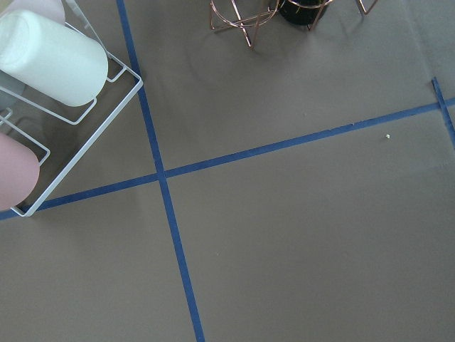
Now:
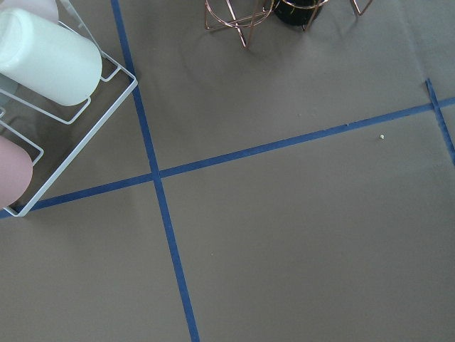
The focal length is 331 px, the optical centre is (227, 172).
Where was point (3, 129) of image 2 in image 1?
[10, 129]
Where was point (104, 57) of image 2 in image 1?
[110, 58]
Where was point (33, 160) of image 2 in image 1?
[39, 160]
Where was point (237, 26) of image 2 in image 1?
[242, 25]
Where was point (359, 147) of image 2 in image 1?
[365, 146]
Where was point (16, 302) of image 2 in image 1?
[23, 301]
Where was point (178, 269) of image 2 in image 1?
[183, 269]
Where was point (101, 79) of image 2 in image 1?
[107, 80]
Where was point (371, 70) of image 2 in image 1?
[377, 69]
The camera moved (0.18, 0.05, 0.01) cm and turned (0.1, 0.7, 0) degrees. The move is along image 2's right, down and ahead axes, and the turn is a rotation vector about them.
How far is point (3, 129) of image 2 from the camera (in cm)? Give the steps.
Match in image 1: (10, 129)
Lens distortion: small
Without the rotation = (10, 129) rotated by (-0.1, -0.7, 0) degrees = (4, 129)
Shift in x = 4 − 3 = 1 px, too small to triangulate
Depth by eye ≈ 41.8 cm
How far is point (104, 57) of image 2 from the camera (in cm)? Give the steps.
Match in image 1: (110, 58)
Lens distortion: small
Without the rotation = (110, 58) rotated by (-0.1, -0.7, 0) degrees = (106, 58)
Shift in x = 106 − 104 = 2 px, too small to triangulate
Depth by eye ≈ 43.8 cm
